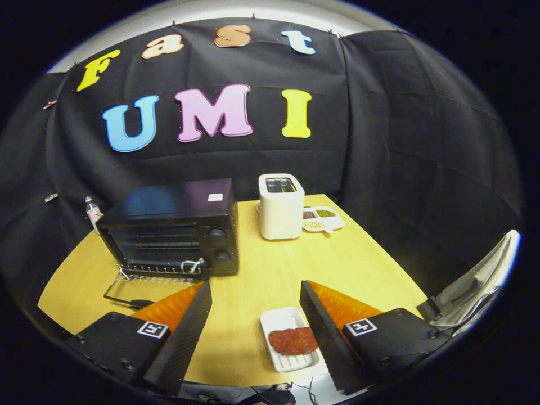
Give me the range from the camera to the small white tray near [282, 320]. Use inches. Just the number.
10.0
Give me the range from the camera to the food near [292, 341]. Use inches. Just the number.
7.9
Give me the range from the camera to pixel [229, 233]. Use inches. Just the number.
13.3
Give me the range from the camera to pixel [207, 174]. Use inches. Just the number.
32.8
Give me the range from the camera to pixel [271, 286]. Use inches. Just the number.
14.4
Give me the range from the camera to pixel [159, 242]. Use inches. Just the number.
16.9
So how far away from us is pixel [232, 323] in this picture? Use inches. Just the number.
10.6
